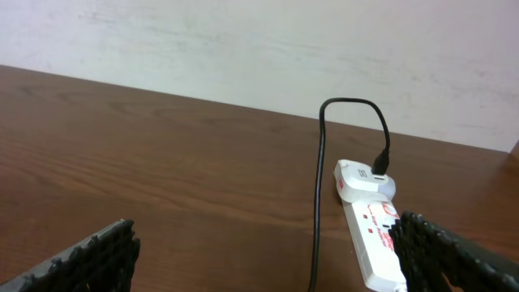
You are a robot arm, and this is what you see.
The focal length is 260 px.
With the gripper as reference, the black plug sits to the right.
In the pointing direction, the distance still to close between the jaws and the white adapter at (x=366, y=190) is 20.4 cm.
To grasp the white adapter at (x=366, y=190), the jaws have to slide right.
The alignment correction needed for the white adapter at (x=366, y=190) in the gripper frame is 13.6 cm to the right and 11.7 cm down.
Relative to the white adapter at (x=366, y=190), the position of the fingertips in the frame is lower.
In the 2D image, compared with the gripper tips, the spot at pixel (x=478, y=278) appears lower.
